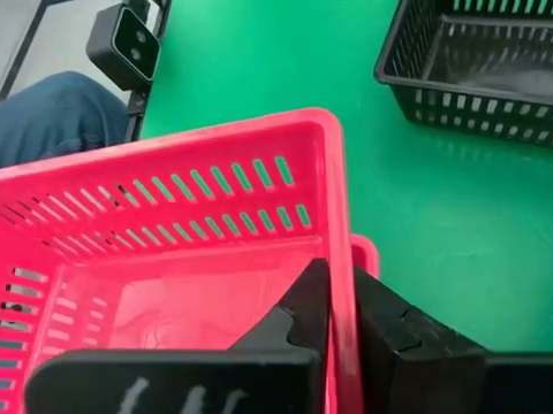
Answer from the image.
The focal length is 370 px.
- At what distance from the camera does the surface at <92, 278> appear?
- 190 millimetres
- Give me the range from the camera to the surface at <138, 246>.
- 181 millimetres
- Distance between the surface at <46, 300> and the surface at <245, 209> please
- 115 millimetres
- Figure out whether the surface at <203, 98> or the surface at <245, 209> is nearer the camera.
- The surface at <245, 209>
- Does the surface at <192, 41> fall at a range of less than 600 millimetres from the camera?
- Yes
